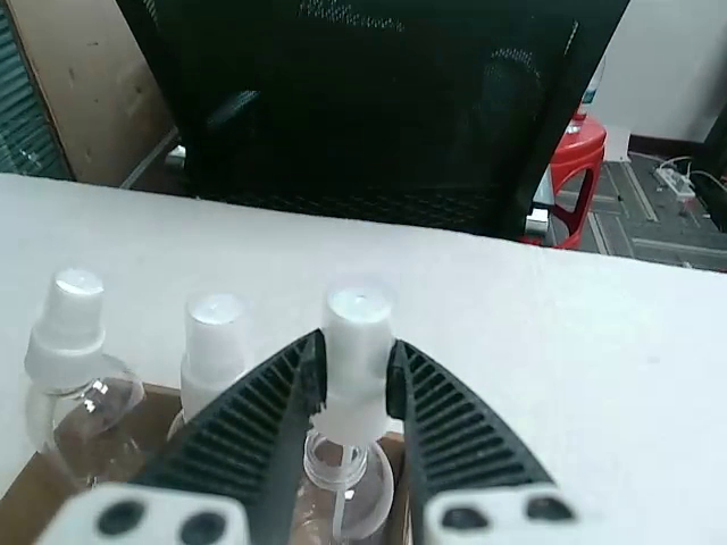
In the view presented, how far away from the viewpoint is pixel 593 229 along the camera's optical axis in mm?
1757

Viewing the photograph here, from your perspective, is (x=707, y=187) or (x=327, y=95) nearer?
(x=327, y=95)

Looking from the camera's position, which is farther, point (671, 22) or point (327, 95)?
point (671, 22)

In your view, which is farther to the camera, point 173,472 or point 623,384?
point 623,384

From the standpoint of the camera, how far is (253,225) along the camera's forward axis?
46.4 centimetres

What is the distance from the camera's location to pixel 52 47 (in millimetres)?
1112

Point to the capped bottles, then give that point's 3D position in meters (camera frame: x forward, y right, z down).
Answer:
(67, 341), at (0.174, -0.103, 0.023)

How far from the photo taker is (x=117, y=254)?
16.53 inches

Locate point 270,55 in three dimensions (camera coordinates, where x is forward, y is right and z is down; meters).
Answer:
(0.516, -0.103, -0.219)

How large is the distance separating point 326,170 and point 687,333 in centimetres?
41.7

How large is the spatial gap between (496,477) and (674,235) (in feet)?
6.50

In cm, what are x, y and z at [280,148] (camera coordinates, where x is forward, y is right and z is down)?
(61.4, -11.2, -14.9)

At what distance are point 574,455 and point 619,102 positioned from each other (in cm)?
225.1

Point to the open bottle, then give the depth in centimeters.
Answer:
[344, 477], 17.6 centimeters

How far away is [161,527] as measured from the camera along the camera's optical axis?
0.07 m

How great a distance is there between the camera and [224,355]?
163 millimetres

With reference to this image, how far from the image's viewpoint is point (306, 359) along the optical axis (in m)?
0.12

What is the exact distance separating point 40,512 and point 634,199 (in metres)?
2.08

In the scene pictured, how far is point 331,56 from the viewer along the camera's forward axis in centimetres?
50.7
